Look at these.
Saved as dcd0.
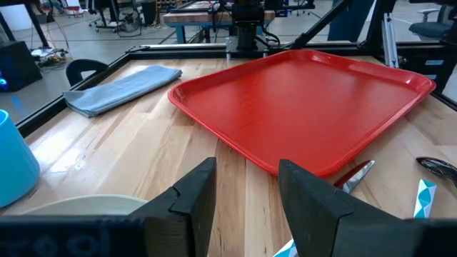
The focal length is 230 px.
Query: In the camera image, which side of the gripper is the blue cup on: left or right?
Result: left
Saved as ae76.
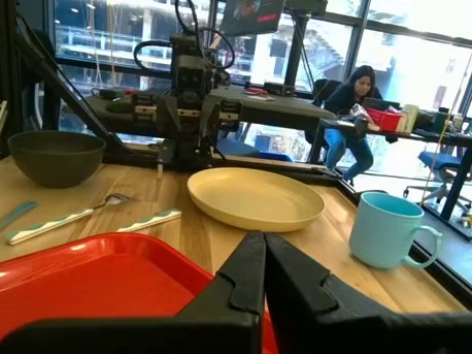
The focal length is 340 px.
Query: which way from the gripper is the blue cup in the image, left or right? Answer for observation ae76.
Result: right
